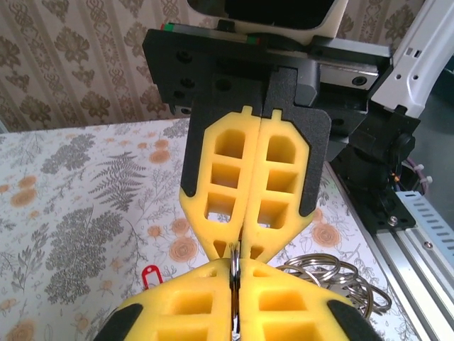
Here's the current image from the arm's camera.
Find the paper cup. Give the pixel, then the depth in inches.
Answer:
No paper cup in this image.
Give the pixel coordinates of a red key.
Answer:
(x=147, y=275)
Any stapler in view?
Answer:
No.
